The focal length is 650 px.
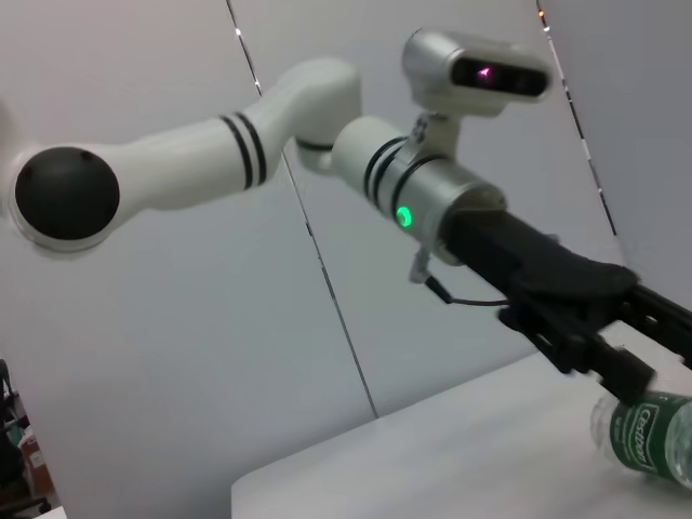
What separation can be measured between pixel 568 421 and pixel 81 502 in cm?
58.0

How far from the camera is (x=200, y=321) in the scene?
2.754 ft

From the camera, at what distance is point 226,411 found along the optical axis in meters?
0.841

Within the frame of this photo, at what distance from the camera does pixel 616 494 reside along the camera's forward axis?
0.474 meters

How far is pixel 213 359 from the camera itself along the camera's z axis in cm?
84.2

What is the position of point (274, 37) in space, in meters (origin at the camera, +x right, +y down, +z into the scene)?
(-0.103, -0.290, 0.855)

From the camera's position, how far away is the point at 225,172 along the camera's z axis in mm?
495

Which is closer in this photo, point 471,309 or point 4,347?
point 4,347

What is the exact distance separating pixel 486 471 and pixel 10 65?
0.707 metres

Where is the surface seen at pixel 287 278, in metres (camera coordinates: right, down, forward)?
(-0.088, 0.023, 0.861)

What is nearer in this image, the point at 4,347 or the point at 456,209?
the point at 456,209

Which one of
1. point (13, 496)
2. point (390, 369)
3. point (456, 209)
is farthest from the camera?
point (13, 496)

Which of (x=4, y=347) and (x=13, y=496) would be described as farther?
(x=13, y=496)

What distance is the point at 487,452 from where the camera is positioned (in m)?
0.625

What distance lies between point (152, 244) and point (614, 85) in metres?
0.607

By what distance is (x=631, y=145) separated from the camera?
0.828 m

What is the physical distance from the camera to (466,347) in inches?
35.34

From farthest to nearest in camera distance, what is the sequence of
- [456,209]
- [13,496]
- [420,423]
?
1. [13,496]
2. [420,423]
3. [456,209]

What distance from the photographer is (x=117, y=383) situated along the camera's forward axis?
81.4 cm

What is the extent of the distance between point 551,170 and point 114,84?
0.588 meters

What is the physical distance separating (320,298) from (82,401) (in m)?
0.317

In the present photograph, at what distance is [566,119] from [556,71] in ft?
0.219

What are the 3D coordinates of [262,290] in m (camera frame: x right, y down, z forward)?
(-0.119, 0.039, 0.855)
